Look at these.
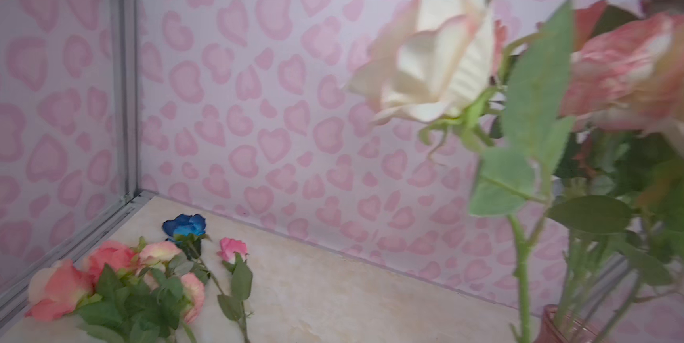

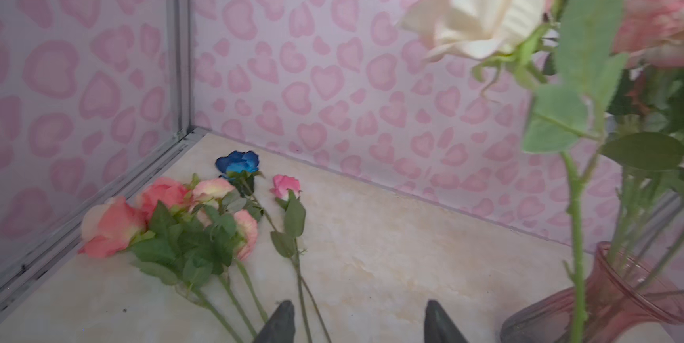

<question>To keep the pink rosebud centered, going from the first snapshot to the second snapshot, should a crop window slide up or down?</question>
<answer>up</answer>
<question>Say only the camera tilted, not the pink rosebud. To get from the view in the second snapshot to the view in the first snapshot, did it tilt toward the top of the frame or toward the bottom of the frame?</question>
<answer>toward the top of the frame</answer>
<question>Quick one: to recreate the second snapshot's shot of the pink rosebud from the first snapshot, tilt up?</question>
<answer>no</answer>
